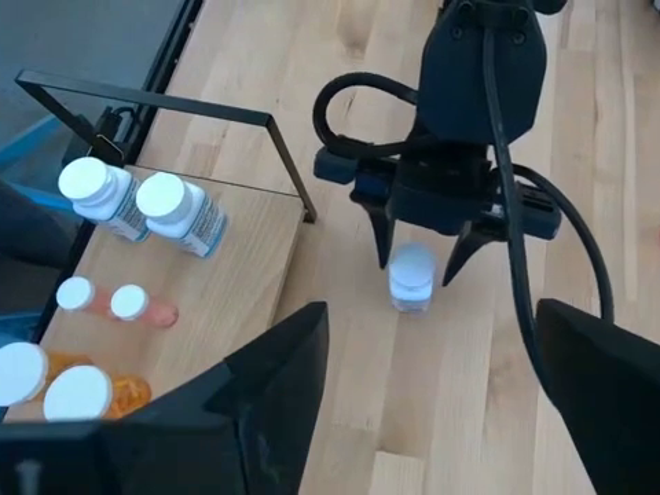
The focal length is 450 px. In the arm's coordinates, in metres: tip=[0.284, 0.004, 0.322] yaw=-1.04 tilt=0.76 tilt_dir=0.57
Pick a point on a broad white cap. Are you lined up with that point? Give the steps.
Broad white cap: pixel (17, 365)
Spot straight below the gripper: (416, 404)
Error right in the image ~ -0.300 m
Error up in the image ~ 0.018 m
Image right, in the arm's axes = (cos(yaw), sin(yaw)) = (cos(-1.04), sin(-1.04)) = (0.506, -0.862)
Image up, in the arm's axes = (-sin(yaw), cos(yaw)) = (0.862, 0.506)
Move = error right * image right + error up * image up = -0.300 * (0.506, -0.862) + 0.018 * (0.862, 0.506) = (-0.136, 0.268) m
Goal = tip + move = (0.284, 0.004) + (-0.136, 0.268) = (0.148, 0.272) m
Length of the move = sqrt((-0.136)**2 + 0.268**2) = 0.301 m
Lined up (within 0.02 m)? 0.301 >= 0.02, so no
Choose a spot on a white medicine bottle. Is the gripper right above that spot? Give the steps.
White medicine bottle: pixel (414, 263)
Spot straight below the gripper: (416, 404)
Error right in the image ~ -0.002 m
Error up in the image ~ 0.108 m
Image right, in the arm's axes = (cos(yaw), sin(yaw)) = (cos(-1.04), sin(-1.04)) = (0.506, -0.862)
Image up, in the arm's axes = (-sin(yaw), cos(yaw)) = (0.862, 0.506)
Move = error right * image right + error up * image up = -0.002 * (0.506, -0.862) + 0.108 * (0.862, 0.506) = (0.092, 0.056) m
Goal = tip + move = (0.284, 0.004) + (0.092, 0.056) = (0.376, 0.060) m
Length of the move = sqrt(0.092**2 + 0.056**2) = 0.108 m
Lined up (within 0.02 m)? 0.108 >= 0.02, so no
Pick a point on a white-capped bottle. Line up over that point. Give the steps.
White-capped bottle: pixel (96, 184)
Spot straight below the gripper: (416, 404)
Error right in the image ~ -0.260 m
Error up in the image ~ 0.158 m
Image right, in the arm's axes = (cos(yaw), sin(yaw)) = (cos(-1.04), sin(-1.04)) = (0.506, -0.862)
Image up, in the arm's axes = (-sin(yaw), cos(yaw)) = (0.862, 0.506)
Move = error right * image right + error up * image up = -0.260 * (0.506, -0.862) + 0.158 * (0.862, 0.506) = (0.005, 0.304) m
Goal = tip + move = (0.284, 0.004) + (0.005, 0.304) = (0.289, 0.308) m
Length of the move = sqrt(0.005**2 + 0.304**2) = 0.304 m
Lined up to begin with (within 0.02 m)? 0.304 >= 0.02, so no
